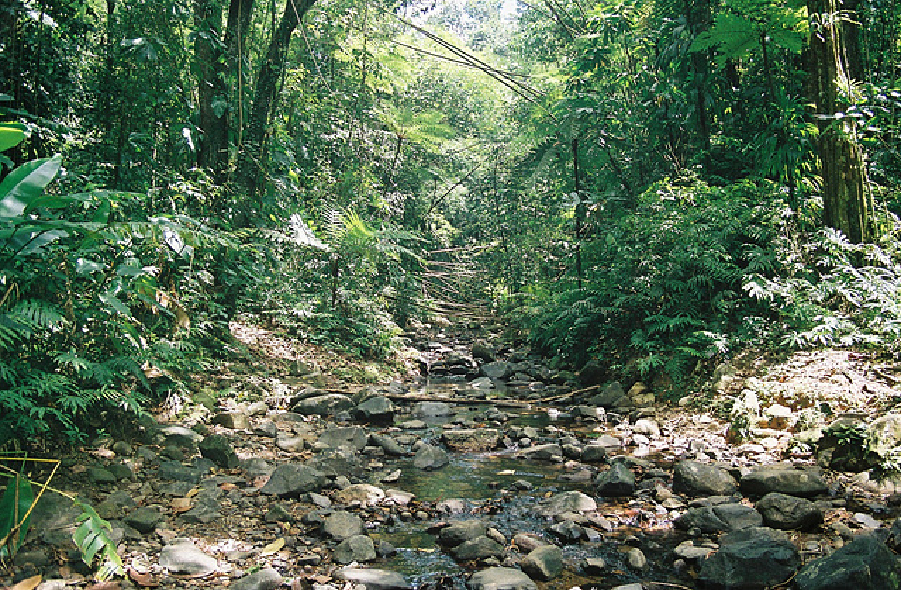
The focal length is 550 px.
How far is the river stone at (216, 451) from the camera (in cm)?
365.2
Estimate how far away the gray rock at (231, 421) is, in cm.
435.9
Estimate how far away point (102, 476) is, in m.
2.85
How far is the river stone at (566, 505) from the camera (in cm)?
343.0
